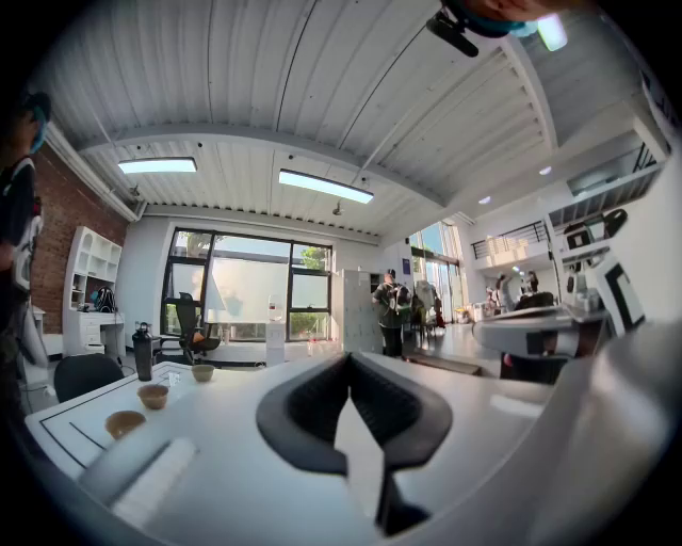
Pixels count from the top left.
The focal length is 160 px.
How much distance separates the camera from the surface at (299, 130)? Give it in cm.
133.7 centimeters.

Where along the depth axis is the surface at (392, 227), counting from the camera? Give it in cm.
358.6 centimeters.

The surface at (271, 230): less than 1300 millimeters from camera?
No.

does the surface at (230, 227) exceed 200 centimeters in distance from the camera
Yes.

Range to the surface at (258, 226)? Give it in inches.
115.6 inches.

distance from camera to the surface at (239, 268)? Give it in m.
2.945 meters.

